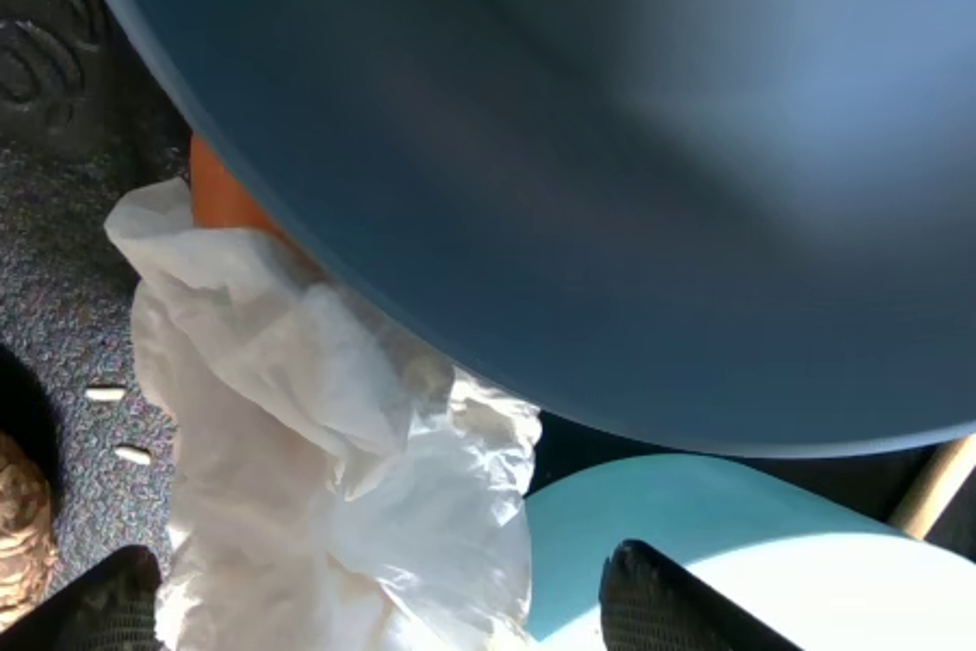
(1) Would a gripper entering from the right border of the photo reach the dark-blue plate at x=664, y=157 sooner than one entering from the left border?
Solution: yes
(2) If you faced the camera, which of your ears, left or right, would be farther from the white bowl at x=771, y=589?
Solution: right
